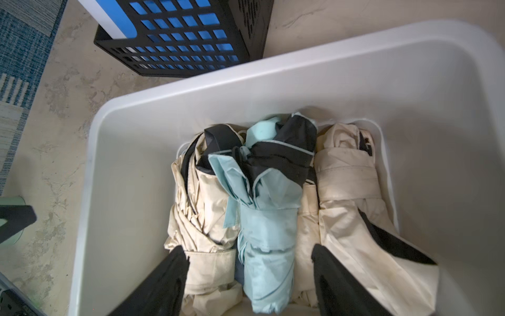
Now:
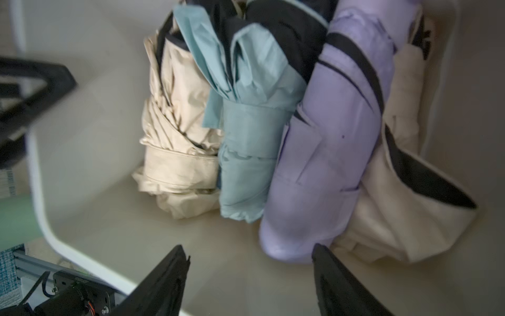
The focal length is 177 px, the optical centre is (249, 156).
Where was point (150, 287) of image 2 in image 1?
on the gripper
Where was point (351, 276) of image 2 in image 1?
on the gripper
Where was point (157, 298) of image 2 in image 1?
on the gripper
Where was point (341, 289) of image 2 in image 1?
on the gripper
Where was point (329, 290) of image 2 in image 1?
on the gripper
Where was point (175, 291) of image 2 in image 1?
on the gripper
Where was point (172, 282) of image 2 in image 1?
on the gripper
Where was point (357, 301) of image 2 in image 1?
on the gripper
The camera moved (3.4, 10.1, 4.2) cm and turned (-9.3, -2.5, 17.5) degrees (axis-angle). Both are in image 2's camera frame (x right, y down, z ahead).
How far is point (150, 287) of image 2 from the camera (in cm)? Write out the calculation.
Same point in image 1: it moves with the camera, so can't triangulate
Estimated depth ≈ 6.8 cm
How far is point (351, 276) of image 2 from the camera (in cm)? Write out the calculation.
Same point in image 1: it moves with the camera, so can't triangulate
Estimated depth ≈ 7.1 cm
